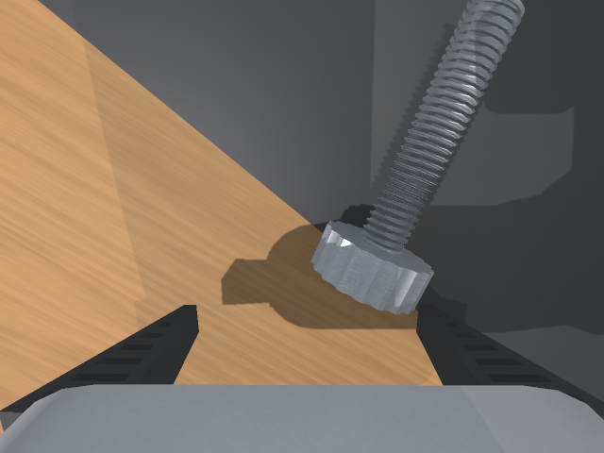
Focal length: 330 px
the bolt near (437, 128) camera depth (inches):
3.8
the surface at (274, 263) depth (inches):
5.4
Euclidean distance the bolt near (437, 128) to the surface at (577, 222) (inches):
3.1
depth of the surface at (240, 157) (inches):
4.9
